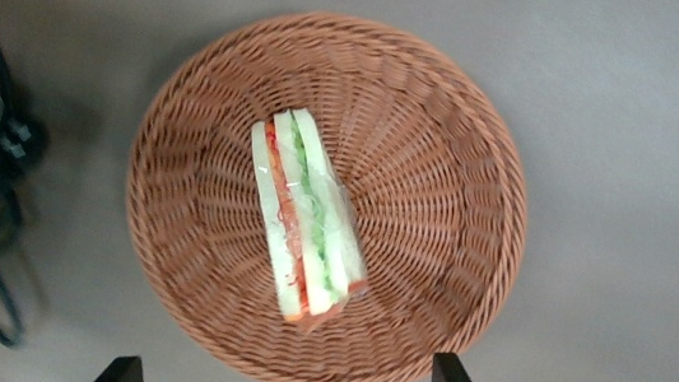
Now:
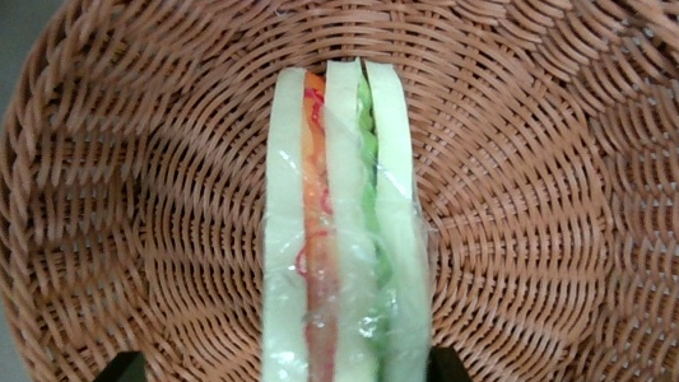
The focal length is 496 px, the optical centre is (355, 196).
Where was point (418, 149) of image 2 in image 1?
[337, 145]
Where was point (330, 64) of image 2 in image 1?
[275, 116]
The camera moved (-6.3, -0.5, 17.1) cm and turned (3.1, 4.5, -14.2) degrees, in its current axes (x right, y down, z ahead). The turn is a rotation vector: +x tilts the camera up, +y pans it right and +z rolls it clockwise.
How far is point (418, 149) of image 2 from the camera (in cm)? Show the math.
Match in image 1: (337, 145)
Lens distortion: small
With the camera's turn undone = (337, 145) rotated by (-3.1, -4.5, 14.2) degrees = (308, 164)
Parallax in x = 308 − 418 = -110 px
Pixels from centre = 308 − 355 = -47 px
Depth = (focal length × move right − pixels from centre × move ahead) ÷ parallax = (496 × (-6.3) − (-47) × 17.1) ÷ (-110) = (-3124.8 − (-803.7)) ÷ (-110) = -2321.1 ÷ (-110) = 21.1 cm
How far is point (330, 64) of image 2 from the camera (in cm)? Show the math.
Match in image 1: (275, 116)
Lens distortion: small
With the camera's turn undone = (275, 116) rotated by (-3.1, -4.5, 14.2) degrees = (255, 120)
Parallax in x = 255 − 330 = -75 px
Pixels from centre = 255 − 355 = -100 px
Depth = (focal length × move right − pixels from centre × move ahead) ÷ parallax = (496 × (-6.3) − (-100) × 17.1) ÷ (-75) = (-3124.8 − (-1710)) ÷ (-75) = -1414.8 ÷ (-75) = 18.9 cm
